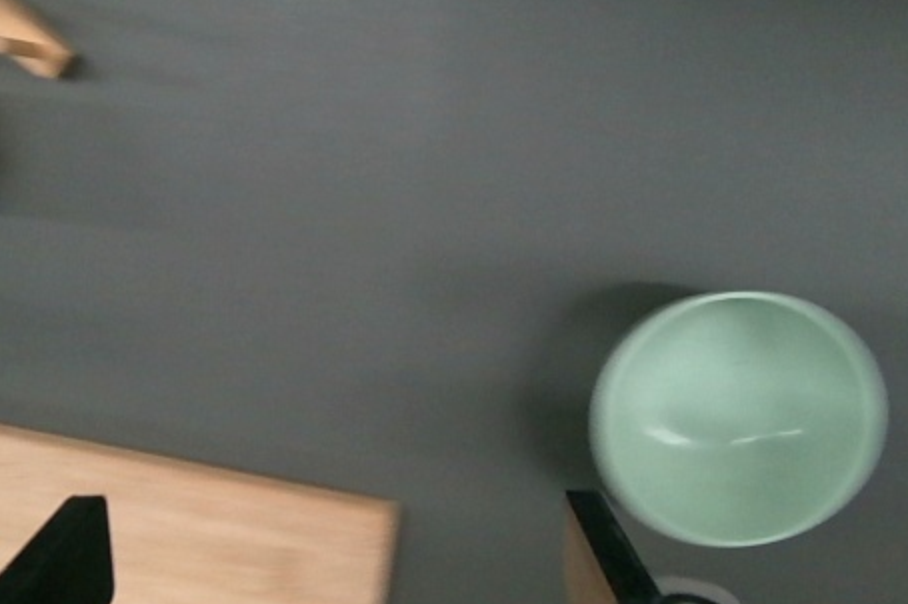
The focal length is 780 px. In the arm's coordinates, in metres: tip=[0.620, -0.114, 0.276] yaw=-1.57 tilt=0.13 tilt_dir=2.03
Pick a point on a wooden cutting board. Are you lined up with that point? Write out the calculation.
Wooden cutting board: pixel (251, 577)
Where the gripper would land: (427, 287)
Gap right in the image ~ -0.109 m
Gap up in the image ~ -0.178 m
Image right, in the arm's axes = (cos(yaw), sin(yaw)) = (cos(-1.57), sin(-1.57)) = (0.001, -1.000)
Image up, in the arm's axes = (-sin(yaw), cos(yaw)) = (1.000, 0.001)
Move = gap right * image right + gap up * image up = -0.109 * (0.001, -1.000) + (-0.178) * (1.000, 0.001) = (-0.178, 0.109) m
Target = tip + move = (0.620, -0.114) + (-0.178, 0.109) = (0.442, -0.005) m
Distance to move = sqrt((-0.178)**2 + 0.109**2) = 0.209 m
Lined up (within 0.02 m)? 0.209 >= 0.02, so no
